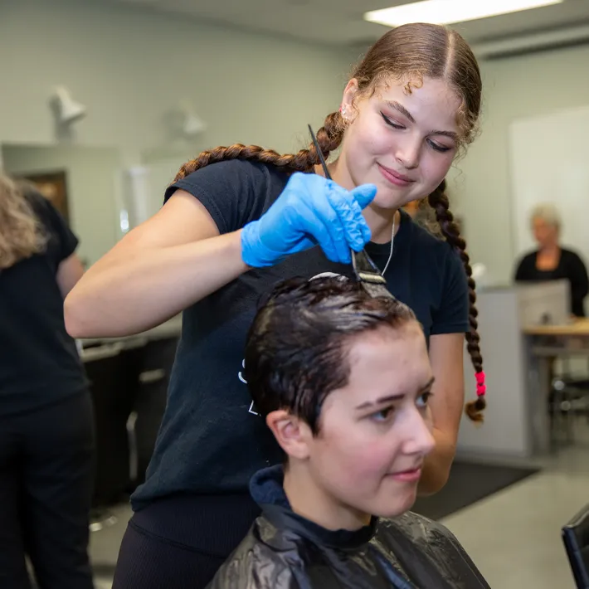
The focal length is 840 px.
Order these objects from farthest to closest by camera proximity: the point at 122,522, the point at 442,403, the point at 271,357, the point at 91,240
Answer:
the point at 91,240 → the point at 122,522 → the point at 442,403 → the point at 271,357

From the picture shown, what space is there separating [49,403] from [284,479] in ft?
3.83

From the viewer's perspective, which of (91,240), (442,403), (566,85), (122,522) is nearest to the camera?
(442,403)

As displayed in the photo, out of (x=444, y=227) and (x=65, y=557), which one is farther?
(x=65, y=557)

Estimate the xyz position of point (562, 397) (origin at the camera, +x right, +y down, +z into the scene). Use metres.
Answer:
(1.64, 0.63, 5.12)

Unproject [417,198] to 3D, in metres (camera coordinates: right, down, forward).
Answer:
(0.17, -0.13, 1.18)

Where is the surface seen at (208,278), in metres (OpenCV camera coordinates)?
(-0.10, -0.02, 0.93)

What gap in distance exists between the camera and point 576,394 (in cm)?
524

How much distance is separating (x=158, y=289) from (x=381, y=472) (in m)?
0.33

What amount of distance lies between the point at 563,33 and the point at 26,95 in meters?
3.89

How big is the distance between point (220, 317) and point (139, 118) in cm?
405

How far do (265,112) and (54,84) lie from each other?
5.76 ft

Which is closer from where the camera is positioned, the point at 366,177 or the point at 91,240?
the point at 366,177

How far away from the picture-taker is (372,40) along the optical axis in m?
6.23

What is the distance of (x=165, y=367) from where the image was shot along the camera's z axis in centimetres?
380

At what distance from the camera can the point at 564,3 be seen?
5.39 m

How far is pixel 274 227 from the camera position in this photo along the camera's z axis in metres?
0.91

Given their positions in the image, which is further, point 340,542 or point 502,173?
point 502,173

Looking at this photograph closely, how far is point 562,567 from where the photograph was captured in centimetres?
304

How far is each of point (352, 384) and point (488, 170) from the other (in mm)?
6123

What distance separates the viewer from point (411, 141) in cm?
108

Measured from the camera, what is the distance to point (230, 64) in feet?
18.1

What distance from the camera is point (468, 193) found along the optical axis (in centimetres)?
688
